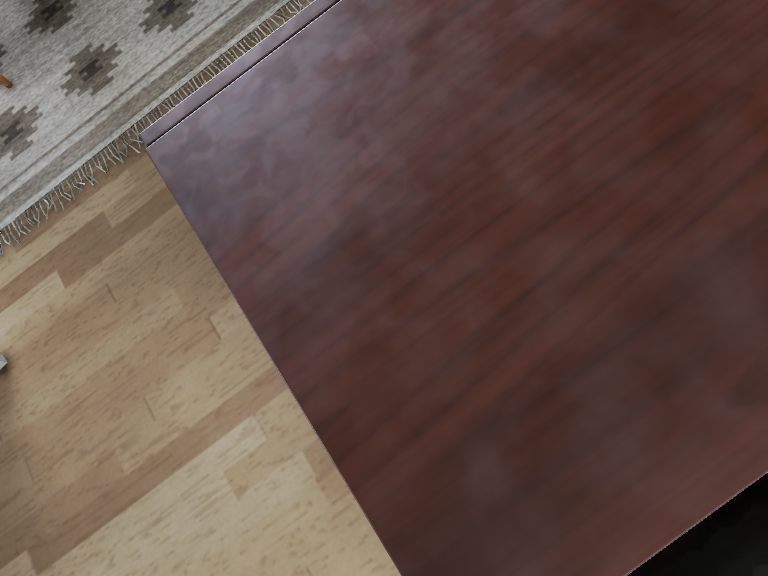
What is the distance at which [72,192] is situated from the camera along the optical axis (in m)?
1.644

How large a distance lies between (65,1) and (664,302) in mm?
2137

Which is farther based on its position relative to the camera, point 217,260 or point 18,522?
point 18,522

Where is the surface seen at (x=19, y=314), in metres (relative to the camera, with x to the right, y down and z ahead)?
(-0.960, 0.070, 1.566)

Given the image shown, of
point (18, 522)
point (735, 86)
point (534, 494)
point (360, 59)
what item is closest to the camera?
point (534, 494)

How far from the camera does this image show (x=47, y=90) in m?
1.787

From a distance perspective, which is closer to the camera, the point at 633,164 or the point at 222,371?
the point at 633,164

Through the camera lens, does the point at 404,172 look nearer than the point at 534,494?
No

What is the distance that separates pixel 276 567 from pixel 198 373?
1.514ft

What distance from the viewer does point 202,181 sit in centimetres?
48.2

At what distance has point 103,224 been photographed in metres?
1.587

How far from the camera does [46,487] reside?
1.394m

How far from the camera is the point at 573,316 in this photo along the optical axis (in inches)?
14.90

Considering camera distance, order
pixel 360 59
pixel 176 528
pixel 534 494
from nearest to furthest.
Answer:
pixel 534 494 < pixel 360 59 < pixel 176 528

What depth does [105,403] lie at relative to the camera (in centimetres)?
142.2

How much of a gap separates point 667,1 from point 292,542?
1143 mm

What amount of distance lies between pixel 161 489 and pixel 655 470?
1.226m

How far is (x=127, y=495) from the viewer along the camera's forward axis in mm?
1338

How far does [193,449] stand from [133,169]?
785mm

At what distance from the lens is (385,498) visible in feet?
1.224

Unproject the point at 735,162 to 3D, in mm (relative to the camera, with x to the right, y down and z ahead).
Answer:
(226, -81, 383)

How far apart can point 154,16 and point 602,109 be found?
1.732 meters

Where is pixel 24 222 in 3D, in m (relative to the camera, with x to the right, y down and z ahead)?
(-1.003, -0.183, 1.658)
